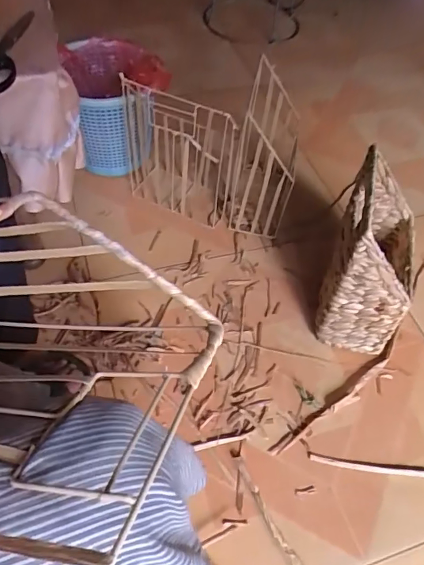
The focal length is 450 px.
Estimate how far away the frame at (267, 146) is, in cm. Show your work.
Endpoints: (264, 54), (236, 232)
Real size ≈ 38.0 cm
Size in the image = √((264 − 236)² + (232 − 54)²) = 180 px
Distance from the camera = focal length × real size ÷ size in the image = 450 × 38.0 ÷ 180 = 95.0 cm
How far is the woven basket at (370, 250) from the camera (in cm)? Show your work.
Endpoints: (381, 154), (320, 342)
Real size ≈ 34.3 cm
Size in the image = √((381 − 320)² + (342 − 154)²) = 198 px
Distance from the camera = focal length × real size ÷ size in the image = 450 × 34.3 ÷ 198 = 78.0 cm
